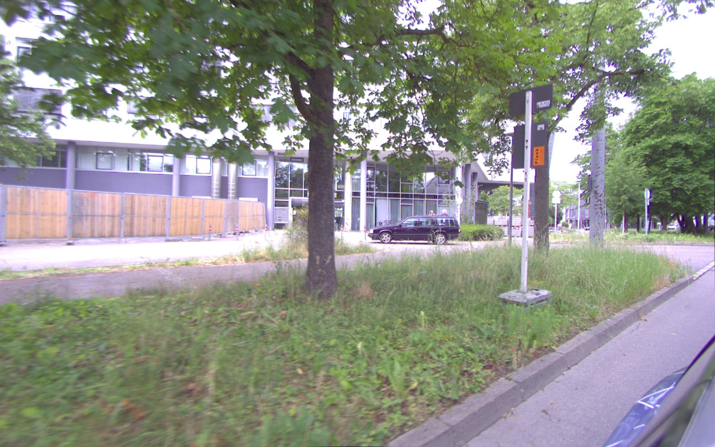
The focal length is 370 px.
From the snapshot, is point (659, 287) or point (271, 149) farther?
point (659, 287)

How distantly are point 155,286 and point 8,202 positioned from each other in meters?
12.1

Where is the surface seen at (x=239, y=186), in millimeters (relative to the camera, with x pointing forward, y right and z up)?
(31515, -9639, 2716)

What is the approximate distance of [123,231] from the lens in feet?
55.1

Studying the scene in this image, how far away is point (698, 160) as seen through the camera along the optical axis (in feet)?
94.4

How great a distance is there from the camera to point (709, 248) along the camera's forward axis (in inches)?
736

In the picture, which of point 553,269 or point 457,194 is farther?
point 457,194

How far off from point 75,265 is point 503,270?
10388mm

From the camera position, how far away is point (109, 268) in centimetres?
894

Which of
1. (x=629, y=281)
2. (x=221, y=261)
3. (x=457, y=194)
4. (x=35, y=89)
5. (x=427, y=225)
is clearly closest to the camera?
(x=35, y=89)

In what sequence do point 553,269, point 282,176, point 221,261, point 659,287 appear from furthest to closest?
point 282,176 > point 221,261 > point 659,287 > point 553,269

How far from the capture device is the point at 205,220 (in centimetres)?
2022

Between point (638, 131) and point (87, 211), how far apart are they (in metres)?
37.4

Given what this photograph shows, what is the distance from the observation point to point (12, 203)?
13.9 m

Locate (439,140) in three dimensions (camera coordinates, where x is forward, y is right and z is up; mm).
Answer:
(5613, 1324, 1147)

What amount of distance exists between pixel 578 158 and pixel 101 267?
42.5 meters

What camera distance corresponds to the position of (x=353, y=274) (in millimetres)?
6715

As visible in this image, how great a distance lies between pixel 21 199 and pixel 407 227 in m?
16.2

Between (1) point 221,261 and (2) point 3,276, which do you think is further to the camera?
(1) point 221,261

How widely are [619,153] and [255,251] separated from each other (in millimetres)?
25683

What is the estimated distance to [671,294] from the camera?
7.21 metres

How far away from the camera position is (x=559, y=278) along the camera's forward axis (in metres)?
6.03

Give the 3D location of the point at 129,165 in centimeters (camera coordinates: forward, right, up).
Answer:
(3004, -1814, 418)
